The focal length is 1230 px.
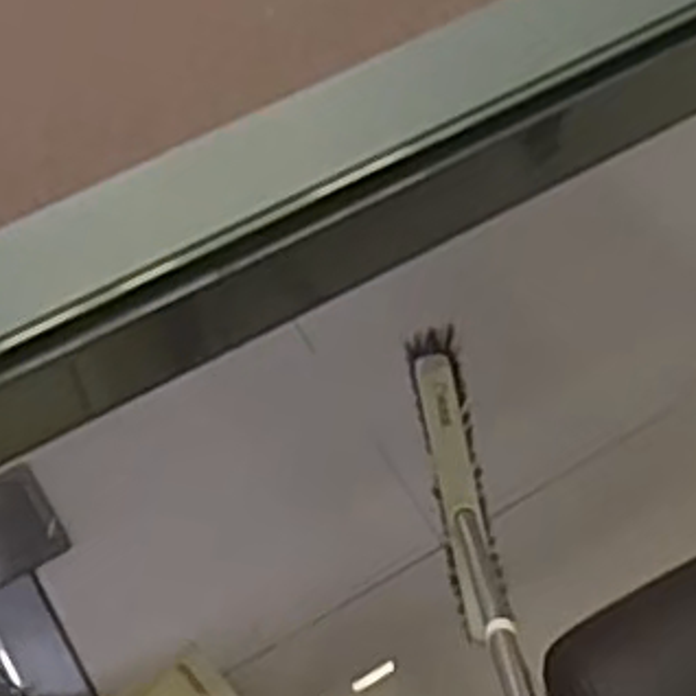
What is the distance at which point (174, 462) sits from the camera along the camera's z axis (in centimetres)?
147.8

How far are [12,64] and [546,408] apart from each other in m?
0.96

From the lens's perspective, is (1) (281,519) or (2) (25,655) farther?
(1) (281,519)

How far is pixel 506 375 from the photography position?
60.47 inches

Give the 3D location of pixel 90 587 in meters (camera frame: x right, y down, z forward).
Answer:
(-0.303, 0.282, 1.431)

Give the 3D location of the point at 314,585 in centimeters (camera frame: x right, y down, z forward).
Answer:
(-4.2, 29.0, 149.1)

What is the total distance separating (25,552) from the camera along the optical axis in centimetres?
138.7

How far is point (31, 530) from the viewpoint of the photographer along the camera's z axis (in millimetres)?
1386

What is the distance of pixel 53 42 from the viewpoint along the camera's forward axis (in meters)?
0.72

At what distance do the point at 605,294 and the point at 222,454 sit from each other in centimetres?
51.7

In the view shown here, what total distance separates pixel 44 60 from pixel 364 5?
0.19 meters

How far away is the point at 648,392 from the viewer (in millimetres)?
1520

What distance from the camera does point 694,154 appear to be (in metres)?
1.52

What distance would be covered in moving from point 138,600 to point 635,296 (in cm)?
71.5

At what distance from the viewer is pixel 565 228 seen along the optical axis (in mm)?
1547

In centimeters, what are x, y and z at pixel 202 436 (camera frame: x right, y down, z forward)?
(-17.7, 10.8, 148.9)

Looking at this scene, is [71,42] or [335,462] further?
[335,462]

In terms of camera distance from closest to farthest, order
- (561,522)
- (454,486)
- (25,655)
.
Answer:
(454,486) < (25,655) < (561,522)

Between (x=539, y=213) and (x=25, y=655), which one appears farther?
(x=539, y=213)

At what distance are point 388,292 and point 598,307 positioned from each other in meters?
0.27

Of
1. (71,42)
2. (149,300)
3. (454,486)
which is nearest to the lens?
(149,300)

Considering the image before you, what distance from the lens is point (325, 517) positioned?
4.926ft

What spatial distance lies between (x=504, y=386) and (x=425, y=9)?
0.86 meters
